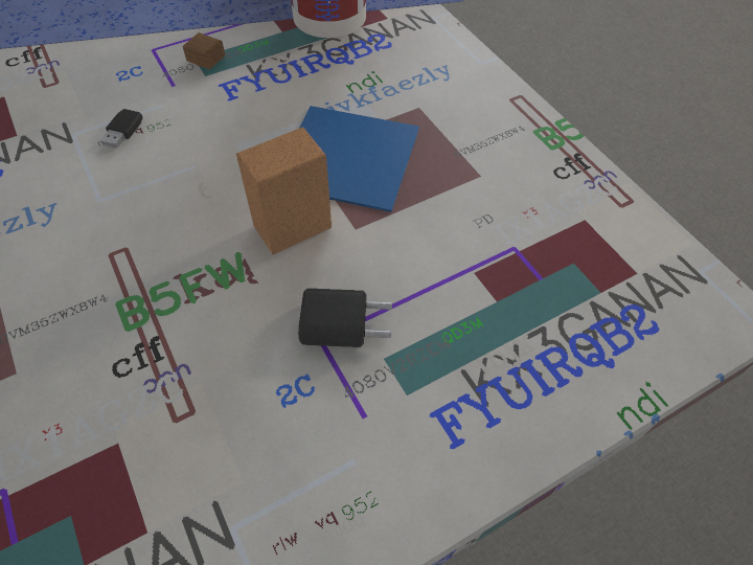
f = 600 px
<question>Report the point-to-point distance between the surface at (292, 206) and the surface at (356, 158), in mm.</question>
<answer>around 90 mm</answer>
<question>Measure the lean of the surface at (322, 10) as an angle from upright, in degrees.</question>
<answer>around 0 degrees</answer>
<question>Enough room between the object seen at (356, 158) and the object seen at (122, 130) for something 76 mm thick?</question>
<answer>yes</answer>
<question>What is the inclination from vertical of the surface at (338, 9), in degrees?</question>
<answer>around 0 degrees</answer>
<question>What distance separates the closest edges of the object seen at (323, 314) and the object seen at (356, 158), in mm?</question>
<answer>around 73 mm</answer>
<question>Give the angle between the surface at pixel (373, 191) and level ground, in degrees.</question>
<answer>around 0 degrees</answer>
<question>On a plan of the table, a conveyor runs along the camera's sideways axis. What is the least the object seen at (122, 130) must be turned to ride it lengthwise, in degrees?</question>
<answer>around 73 degrees</answer>
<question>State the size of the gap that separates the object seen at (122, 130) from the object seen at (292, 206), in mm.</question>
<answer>around 127 mm</answer>
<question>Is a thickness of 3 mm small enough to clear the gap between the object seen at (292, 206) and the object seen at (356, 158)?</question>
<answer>yes</answer>
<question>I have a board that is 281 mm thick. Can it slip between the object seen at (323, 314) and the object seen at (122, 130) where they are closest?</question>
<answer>no</answer>
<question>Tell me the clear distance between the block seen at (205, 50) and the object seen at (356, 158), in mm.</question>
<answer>around 95 mm</answer>
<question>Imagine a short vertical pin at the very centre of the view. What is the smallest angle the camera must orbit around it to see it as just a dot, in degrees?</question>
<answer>around 34 degrees</answer>
